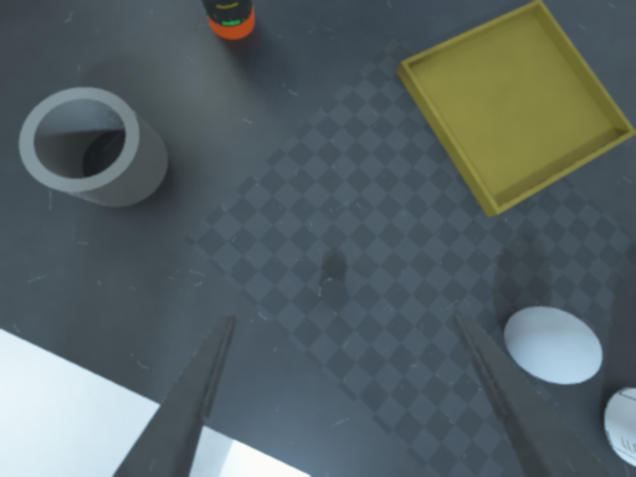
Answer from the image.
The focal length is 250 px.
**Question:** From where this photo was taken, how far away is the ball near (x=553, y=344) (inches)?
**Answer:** 8.2in

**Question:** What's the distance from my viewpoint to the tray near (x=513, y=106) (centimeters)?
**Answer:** 30.4cm

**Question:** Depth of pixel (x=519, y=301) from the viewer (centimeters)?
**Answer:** 27.2cm

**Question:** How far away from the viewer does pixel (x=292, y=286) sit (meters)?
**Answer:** 0.257m

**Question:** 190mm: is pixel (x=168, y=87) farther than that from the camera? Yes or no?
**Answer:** yes

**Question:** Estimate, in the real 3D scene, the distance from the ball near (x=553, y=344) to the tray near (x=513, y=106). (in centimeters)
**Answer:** 27.4cm

